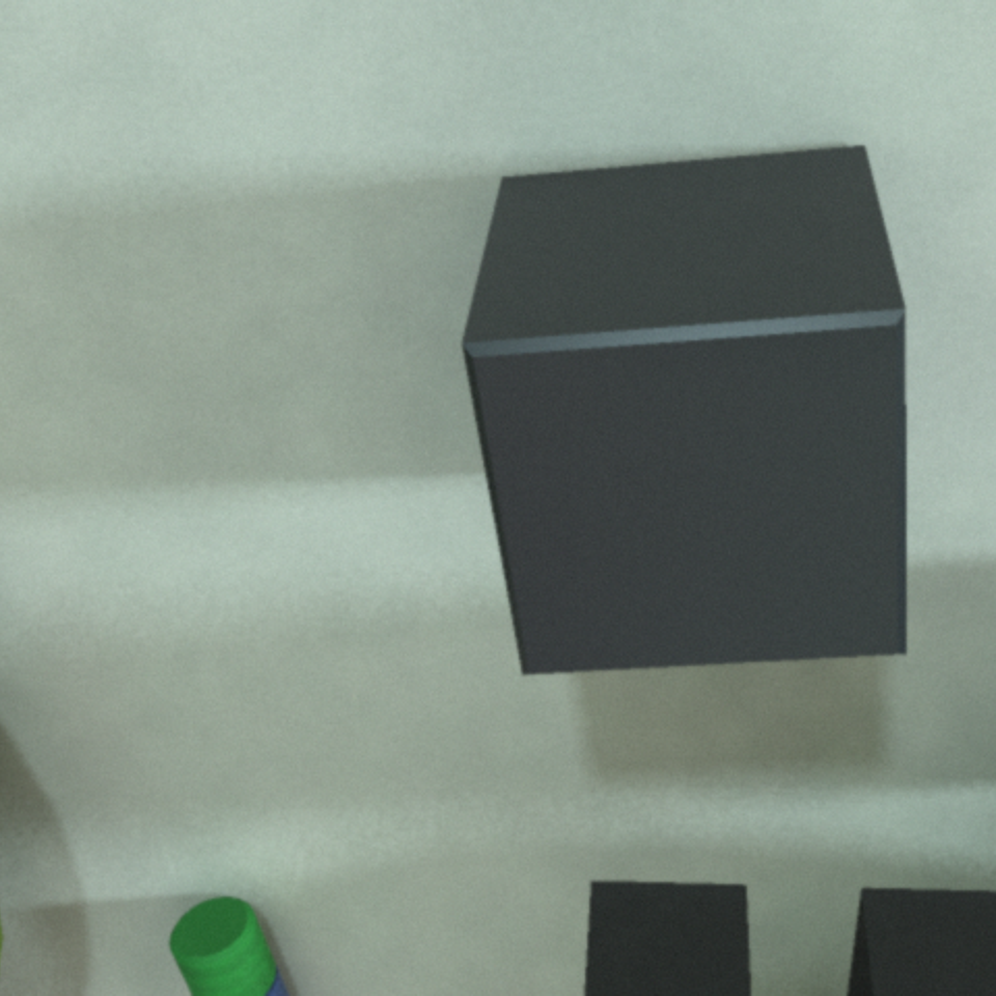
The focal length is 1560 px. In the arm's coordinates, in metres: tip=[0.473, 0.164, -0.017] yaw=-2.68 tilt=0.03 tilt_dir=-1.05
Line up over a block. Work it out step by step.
Block: at (694, 411)
Going straight down, the gripper lands at: (764, 498)
Gap right in the image ≈ -0.007 m
Gap up in the image ≈ 0.010 m
Image right, in the arm's axes = (cos(yaw), sin(yaw)) = (cos(-2.68), sin(-2.68)) = (-0.895, -0.445)
Image up, in the arm's axes = (-sin(yaw), cos(yaw)) = (0.445, -0.895)
Move = gap right * image right + gap up * image up = -0.007 * (-0.895, -0.445) + 0.010 * (0.445, -0.895) = (0.011, -0.006) m
New position = tip + move = (0.473, 0.164) + (0.011, -0.006) = (0.484, 0.158) m
Length of the move = sqrt(0.011^2 + (-0.006)^2) = 0.013 m
Lined up before moving (within 0.02 m)? 0.013 < 0.02, so yes
